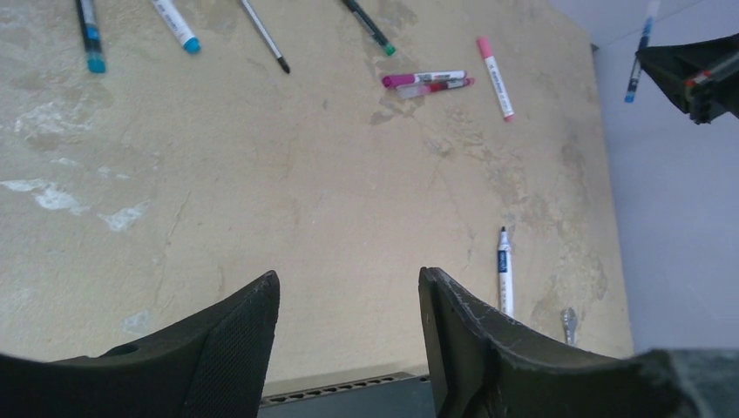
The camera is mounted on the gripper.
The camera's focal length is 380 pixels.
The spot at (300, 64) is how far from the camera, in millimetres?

about 344 millimetres

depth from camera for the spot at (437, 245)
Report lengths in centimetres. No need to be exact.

about 41 centimetres

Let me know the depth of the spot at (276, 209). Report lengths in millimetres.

about 309 millimetres

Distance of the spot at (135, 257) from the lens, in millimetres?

about 245 millimetres

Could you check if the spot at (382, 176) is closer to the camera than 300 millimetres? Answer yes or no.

no

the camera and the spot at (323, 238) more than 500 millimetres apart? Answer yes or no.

no

